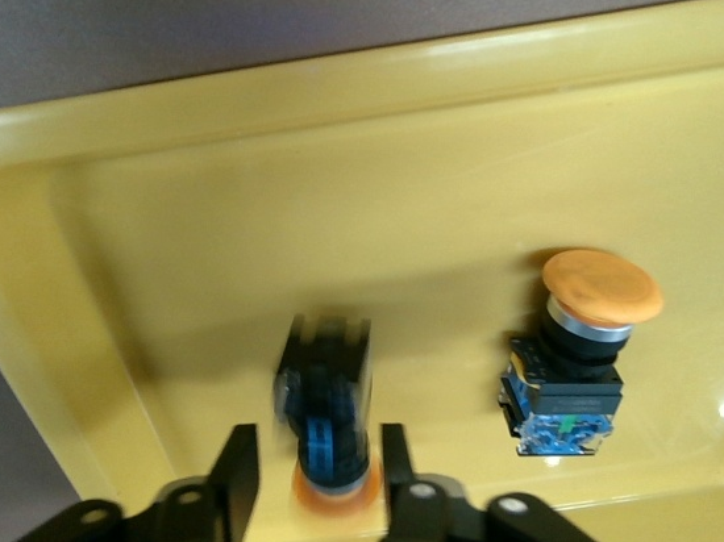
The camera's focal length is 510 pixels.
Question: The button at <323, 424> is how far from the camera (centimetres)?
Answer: 16.1 cm

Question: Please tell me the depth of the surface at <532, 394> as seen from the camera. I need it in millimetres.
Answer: 190 mm

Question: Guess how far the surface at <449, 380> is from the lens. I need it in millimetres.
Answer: 221 mm

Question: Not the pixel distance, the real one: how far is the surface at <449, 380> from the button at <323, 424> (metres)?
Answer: 0.077 m

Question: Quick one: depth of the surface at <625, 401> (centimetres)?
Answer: 23.4 cm

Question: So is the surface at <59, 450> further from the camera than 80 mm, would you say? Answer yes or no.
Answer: yes

